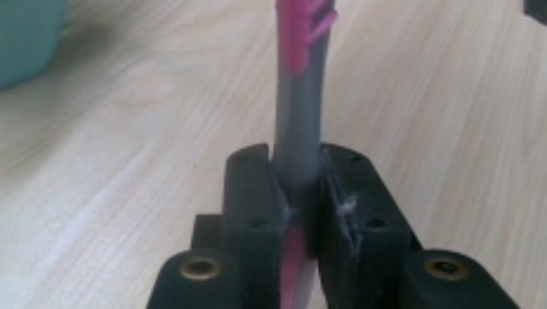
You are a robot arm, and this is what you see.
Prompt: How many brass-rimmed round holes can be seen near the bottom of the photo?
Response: There are two brass-rimmed holes.

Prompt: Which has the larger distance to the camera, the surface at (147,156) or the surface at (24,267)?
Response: surface at (147,156)

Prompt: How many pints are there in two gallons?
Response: There are 16 pints in two gallons.

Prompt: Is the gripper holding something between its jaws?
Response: Yes, it is.

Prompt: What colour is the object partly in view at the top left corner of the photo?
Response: Teal or grey-green

